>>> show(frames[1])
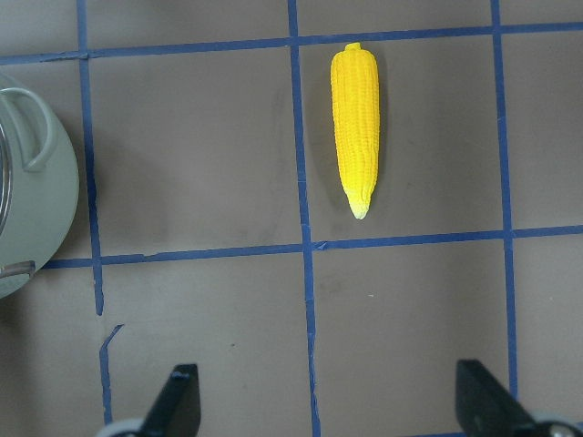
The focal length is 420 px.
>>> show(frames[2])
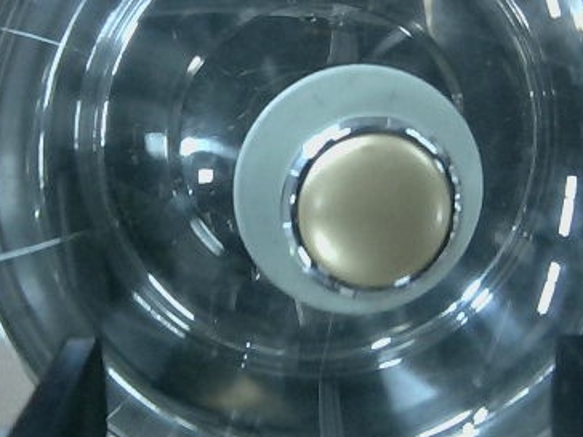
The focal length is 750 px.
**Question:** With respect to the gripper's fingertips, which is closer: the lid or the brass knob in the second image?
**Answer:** brass knob

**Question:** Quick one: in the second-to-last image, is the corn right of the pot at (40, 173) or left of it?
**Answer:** right

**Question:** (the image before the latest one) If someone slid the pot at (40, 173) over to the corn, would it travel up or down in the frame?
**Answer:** up

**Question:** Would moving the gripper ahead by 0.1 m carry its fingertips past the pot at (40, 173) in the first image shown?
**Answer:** No

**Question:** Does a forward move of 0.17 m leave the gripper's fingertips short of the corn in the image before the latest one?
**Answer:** Yes

